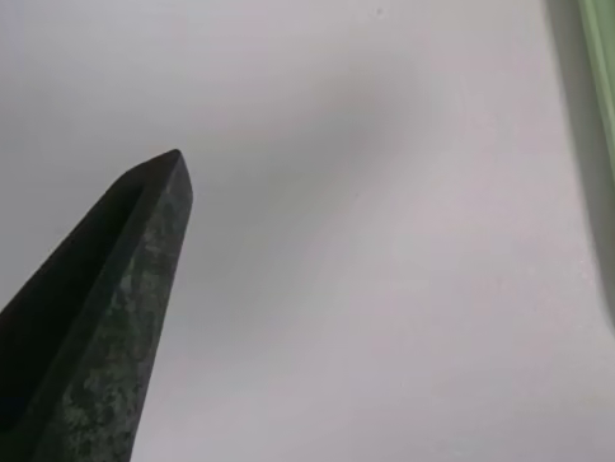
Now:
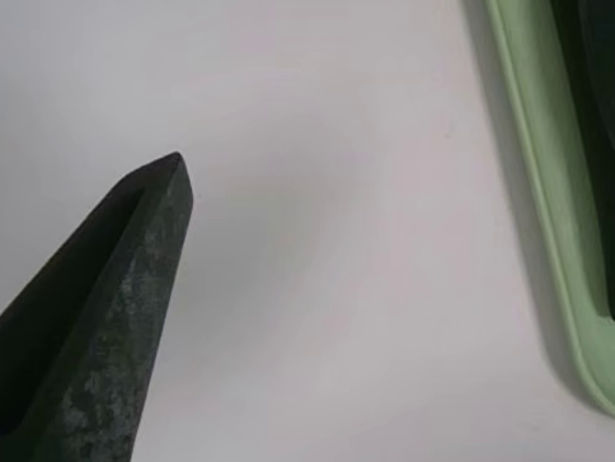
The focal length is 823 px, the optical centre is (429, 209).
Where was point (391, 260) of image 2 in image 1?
[430, 199]
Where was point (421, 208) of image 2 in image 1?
[466, 137]
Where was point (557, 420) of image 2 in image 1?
out of view
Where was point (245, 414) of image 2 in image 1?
[257, 376]
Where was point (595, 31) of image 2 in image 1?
out of view
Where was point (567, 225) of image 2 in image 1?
out of view
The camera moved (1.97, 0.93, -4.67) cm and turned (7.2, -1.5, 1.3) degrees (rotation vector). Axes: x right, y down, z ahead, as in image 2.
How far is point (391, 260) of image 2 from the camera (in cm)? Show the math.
Same point in image 1: (430, 199)
Lens distortion: small
With the camera's turn undone = (430, 199) rotated by (-7.2, 1.5, -1.3) degrees = (453, 303)
Parallax in x = 453 - 391 = 62 px
Pixels from centre = 453 - 429 = 24 px
Depth = (focal length * move right - pixels from centre * move ahead) / parallax = (823 * 1.97 - 24 * (-4.67)) / 62 = (1621.31 - (-112.08)) / 62 = 1733.39 / 62 = 28.0 cm
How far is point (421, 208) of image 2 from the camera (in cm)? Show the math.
Same point in image 1: (466, 137)
Lens distortion: small
With the camera's turn undone = (466, 137) rotated by (-7.2, 1.5, -1.3) degrees = (487, 240)
Parallax in x = 487 - 421 = 66 px
Pixels from centre = 487 - 429 = 58 px
Depth = (focal length * move right - pixels from centre * move ahead) / parallax = (823 * 1.97 - 58 * (-4.67)) / 66 = (1621.31 - (-270.86)) / 66 = 1892.17 / 66 = 28.7 cm
